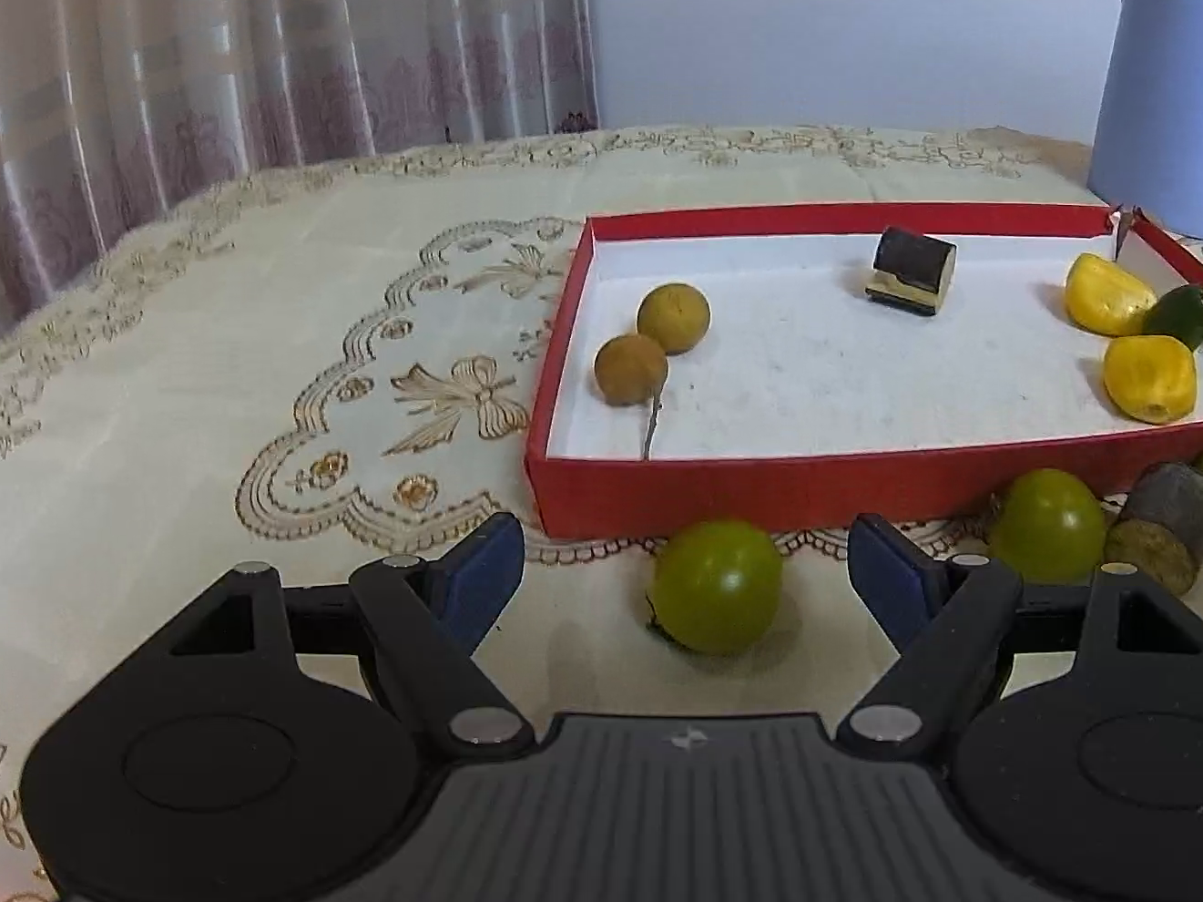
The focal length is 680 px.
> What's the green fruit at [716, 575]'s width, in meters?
0.03 m
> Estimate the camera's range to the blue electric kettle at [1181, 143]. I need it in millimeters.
392 mm
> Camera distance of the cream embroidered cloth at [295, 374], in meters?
0.29 m
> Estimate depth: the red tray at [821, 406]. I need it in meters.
0.25 m
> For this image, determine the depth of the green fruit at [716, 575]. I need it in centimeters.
16 cm
